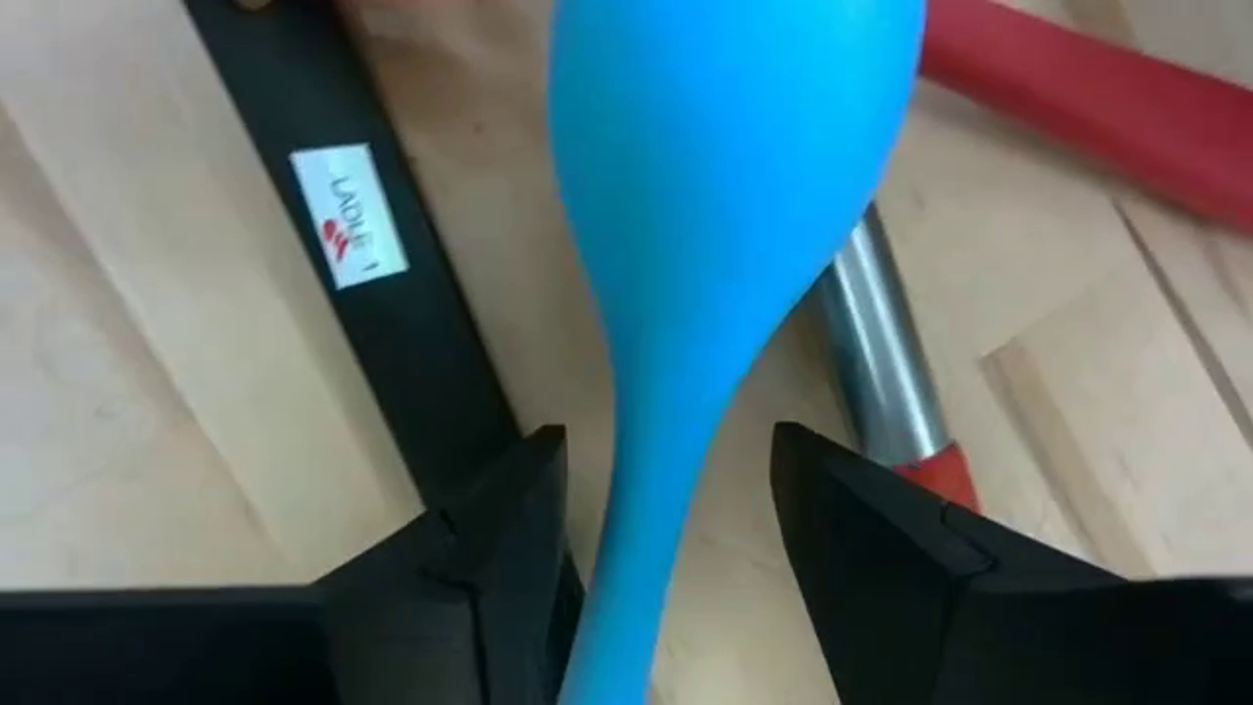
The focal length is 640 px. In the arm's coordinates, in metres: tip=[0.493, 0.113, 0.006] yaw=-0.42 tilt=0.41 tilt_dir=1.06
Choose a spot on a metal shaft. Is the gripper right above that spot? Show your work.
Metal shaft: at (881, 363)
Spot straight below the gripper: (683, 459)
Error right in the image ≈ 0.032 m
Error up in the image ≈ 0.017 m
Image right, in the arm's axes = (cos(yaw), sin(yaw)) = (cos(-0.42), sin(-0.42)) = (0.913, -0.408)
Image up, in the arm's axes = (-sin(yaw), cos(yaw)) = (0.408, 0.913)
Move = error right × image right + error up × image up = 0.032 × (0.913, -0.408) + 0.017 × (0.408, 0.913) = (0.036, 0.002) m
Goal = tip + move = (0.493, 0.113) + (0.036, 0.002) = (0.529, 0.115) m
Distance to move = √(0.036² + 0.002²) = 0.036 m
Lined up (within 0.02 m)? 0.036 ≥ 0.02, so no
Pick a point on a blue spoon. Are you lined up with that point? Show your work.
Blue spoon: at (729, 100)
Spot straight below the gripper: (683, 459)
Error right in the image ≈ -0.001 m
Error up in the image ≈ 0.044 m
Image right, in the arm's axes = (cos(yaw), sin(yaw)) = (cos(-0.42), sin(-0.42)) = (0.913, -0.408)
Image up, in the arm's axes = (-sin(yaw), cos(yaw)) = (0.408, 0.913)
Move = error right × image right + error up × image up = -0.001 × (0.913, -0.408) + 0.044 × (0.408, 0.913) = (0.017, 0.041) m
Goal = tip + move = (0.493, 0.113) + (0.017, 0.041) = (0.510, 0.154) m
Distance to move = √(0.017² + 0.041²) = 0.044 m
Lined up (within 0.02 m)? 0.044 ≥ 0.02, so no
